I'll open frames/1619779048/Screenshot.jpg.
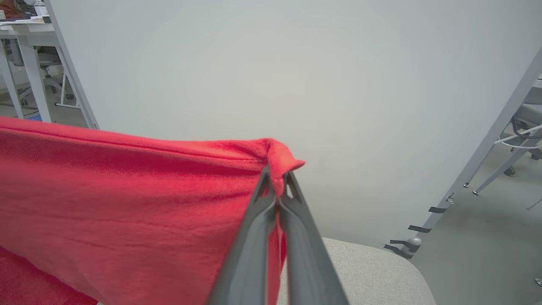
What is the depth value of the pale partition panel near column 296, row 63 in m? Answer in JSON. {"result_m": 0.464}
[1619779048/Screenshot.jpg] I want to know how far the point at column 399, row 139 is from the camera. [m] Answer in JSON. {"result_m": 0.497}
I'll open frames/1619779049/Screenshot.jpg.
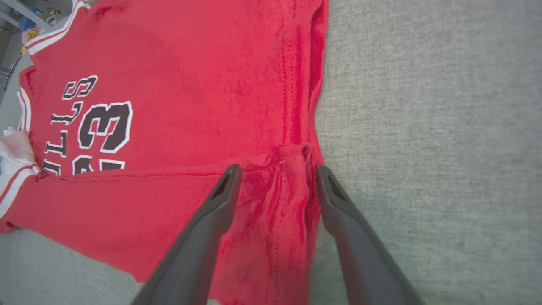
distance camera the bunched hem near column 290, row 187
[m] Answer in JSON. {"result_m": 0.102}
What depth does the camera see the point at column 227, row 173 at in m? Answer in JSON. {"result_m": 0.098}
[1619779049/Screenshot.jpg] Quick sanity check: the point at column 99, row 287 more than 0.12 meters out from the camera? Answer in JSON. {"result": true}
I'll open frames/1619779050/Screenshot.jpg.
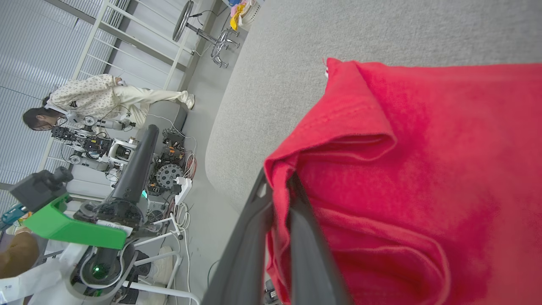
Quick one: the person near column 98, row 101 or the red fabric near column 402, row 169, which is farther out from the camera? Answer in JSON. {"result": "person"}
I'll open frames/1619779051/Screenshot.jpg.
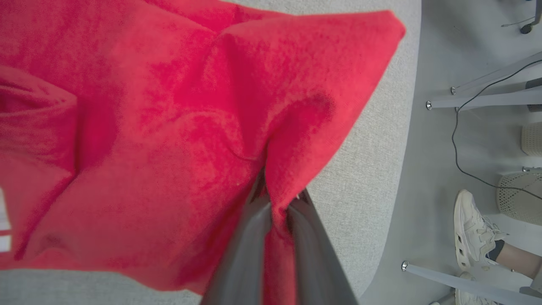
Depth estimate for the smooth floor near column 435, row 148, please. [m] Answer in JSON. {"result_m": 1.009}
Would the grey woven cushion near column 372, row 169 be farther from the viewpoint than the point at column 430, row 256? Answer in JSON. {"result": false}
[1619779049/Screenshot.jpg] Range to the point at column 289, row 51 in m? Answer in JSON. {"result_m": 0.115}
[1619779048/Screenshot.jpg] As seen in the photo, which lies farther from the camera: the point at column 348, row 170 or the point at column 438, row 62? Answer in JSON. {"result": "point at column 348, row 170"}
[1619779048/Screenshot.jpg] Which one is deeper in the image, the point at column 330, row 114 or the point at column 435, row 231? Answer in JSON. {"result": "point at column 435, row 231"}
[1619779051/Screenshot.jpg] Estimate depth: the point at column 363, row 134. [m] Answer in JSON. {"result_m": 0.213}
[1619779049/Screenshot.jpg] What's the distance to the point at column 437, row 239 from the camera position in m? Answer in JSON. {"result_m": 0.083}
